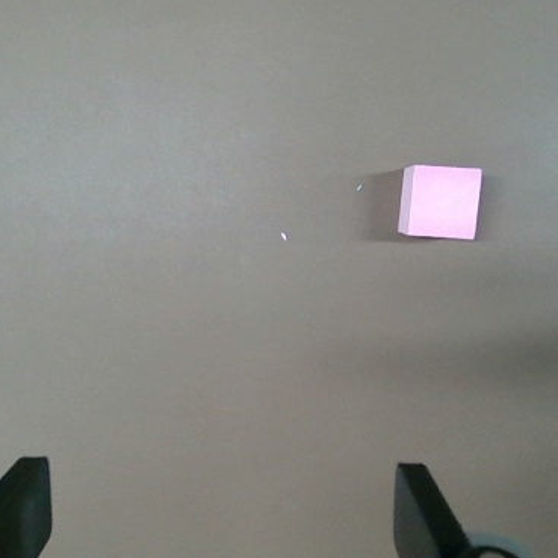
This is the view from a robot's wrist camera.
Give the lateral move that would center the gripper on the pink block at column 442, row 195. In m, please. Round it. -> Right: 0.17 m
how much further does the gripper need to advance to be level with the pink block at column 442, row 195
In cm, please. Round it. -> 37 cm
